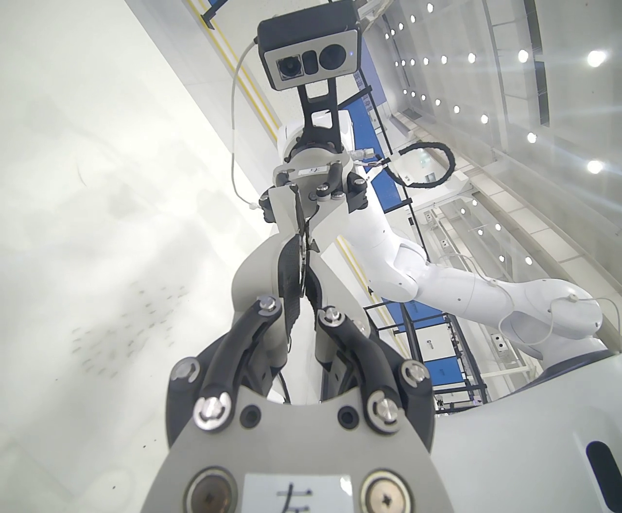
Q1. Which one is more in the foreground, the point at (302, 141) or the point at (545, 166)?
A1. The point at (302, 141).

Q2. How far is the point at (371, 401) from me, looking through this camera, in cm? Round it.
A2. 6 centimetres.

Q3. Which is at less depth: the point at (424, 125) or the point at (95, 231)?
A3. The point at (95, 231).

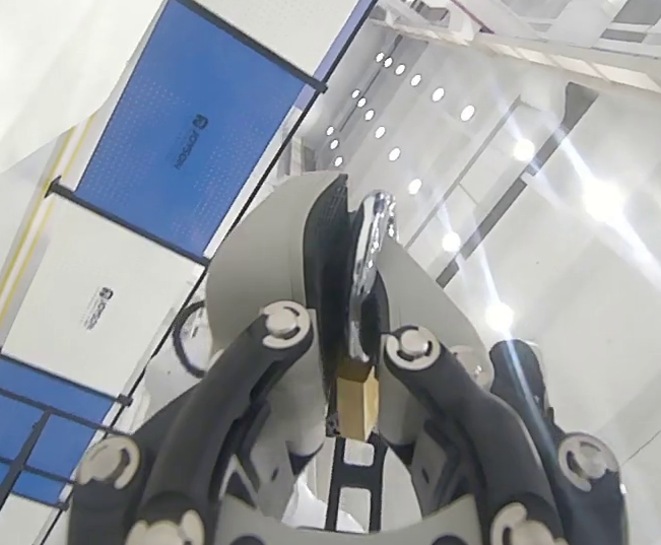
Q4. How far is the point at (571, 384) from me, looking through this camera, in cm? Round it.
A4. 768 centimetres.

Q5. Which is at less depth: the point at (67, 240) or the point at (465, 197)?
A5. The point at (67, 240).

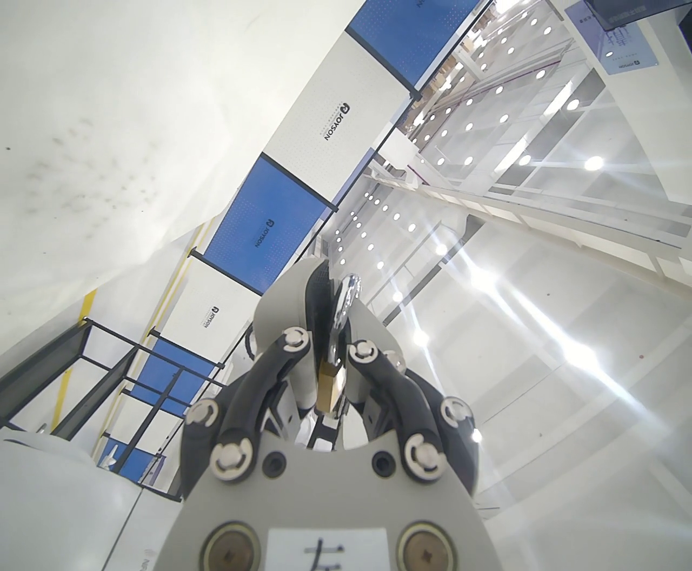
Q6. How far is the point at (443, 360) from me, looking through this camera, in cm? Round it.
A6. 788 centimetres.

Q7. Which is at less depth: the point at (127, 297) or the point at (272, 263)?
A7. The point at (127, 297).

